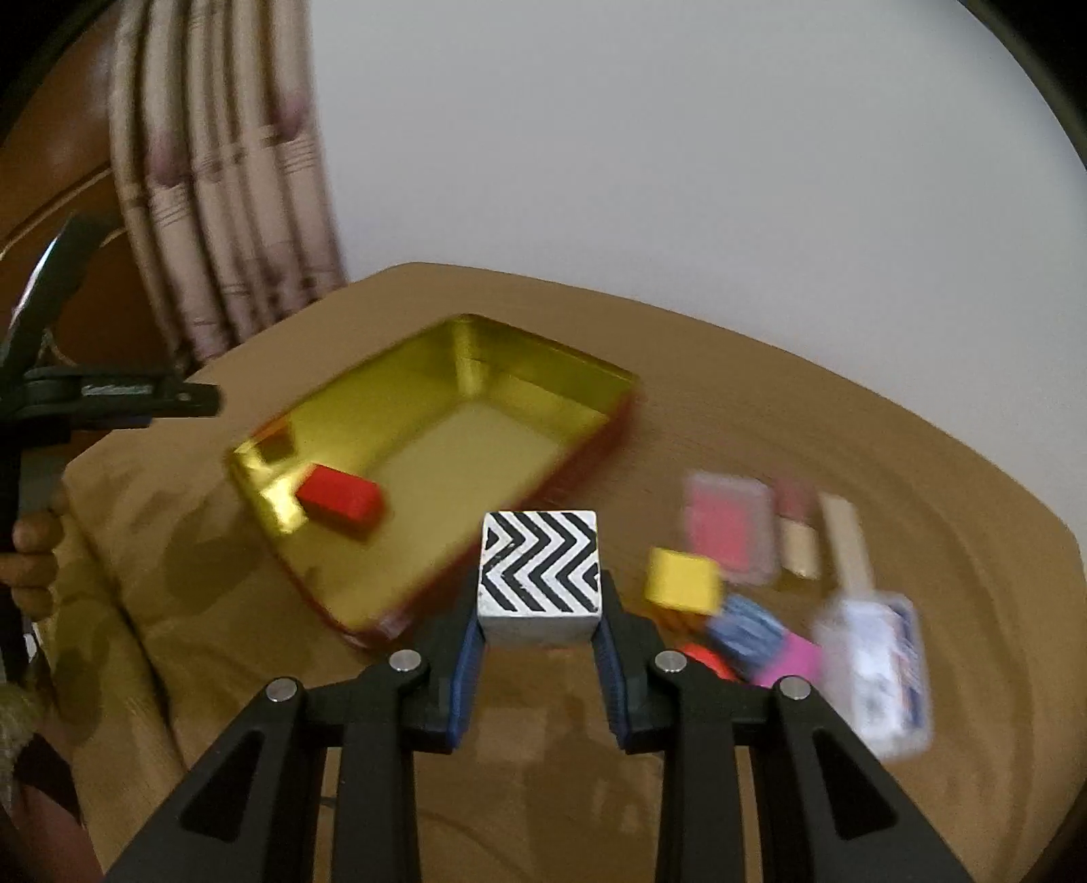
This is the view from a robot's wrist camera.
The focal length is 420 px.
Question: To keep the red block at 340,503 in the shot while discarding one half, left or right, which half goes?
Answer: Right.

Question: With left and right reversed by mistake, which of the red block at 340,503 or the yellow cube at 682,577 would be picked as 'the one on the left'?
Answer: The yellow cube.

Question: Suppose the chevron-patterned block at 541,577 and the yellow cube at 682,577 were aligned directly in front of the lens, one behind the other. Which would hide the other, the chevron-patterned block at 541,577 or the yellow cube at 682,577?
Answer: The chevron-patterned block.

